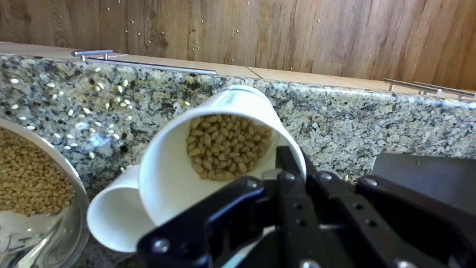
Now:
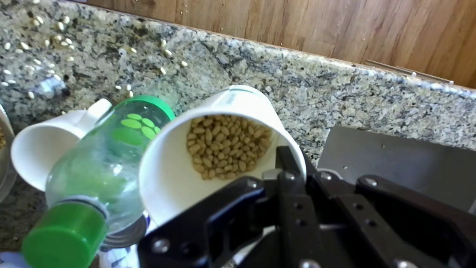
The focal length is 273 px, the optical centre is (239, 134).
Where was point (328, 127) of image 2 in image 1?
[375, 155]
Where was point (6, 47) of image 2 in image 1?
[70, 113]
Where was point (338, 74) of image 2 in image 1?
[380, 104]
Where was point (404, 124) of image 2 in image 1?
[447, 144]
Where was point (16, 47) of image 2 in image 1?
[79, 112]
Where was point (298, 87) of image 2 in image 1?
[342, 121]
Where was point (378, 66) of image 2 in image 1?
[387, 79]
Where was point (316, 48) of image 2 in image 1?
[325, 69]
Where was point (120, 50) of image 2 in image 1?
[175, 105]
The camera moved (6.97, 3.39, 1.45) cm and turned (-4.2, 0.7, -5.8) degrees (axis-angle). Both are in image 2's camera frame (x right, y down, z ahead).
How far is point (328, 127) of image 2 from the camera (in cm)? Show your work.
Match in image 1: (375, 155)
Lens distortion: small
Without the rotation = (375, 155) rotated by (4.2, -0.7, 5.8) degrees = (368, 148)
Disparity in x = 368 − 328 = 40 px
Pixels from centre = 368 − 239 = 129 px
Depth = (focal length × move right − pixels from centre × move ahead) / disparity = (273 × 6.97 − 129 × 1.45) / 40 = (1902.81 − 187.05) / 40 = 1715.76 / 40 = 42.9 cm
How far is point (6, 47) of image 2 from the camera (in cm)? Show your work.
Match in image 1: (70, 113)
Lens distortion: small
Without the rotation = (70, 113) rotated by (4.2, -0.7, 5.8) degrees = (68, 75)
Disparity in x = 68 − 6 = 62 px
Pixels from centre = 68 − 239 = -171 px
Depth = (focal length × move right − pixels from centre × move ahead) / disparity = (273 × 6.97 − (-171) × 1.45) / 62 = (1902.81 − (-247.95)) / 62 = 2150.76 / 62 = 34.7 cm
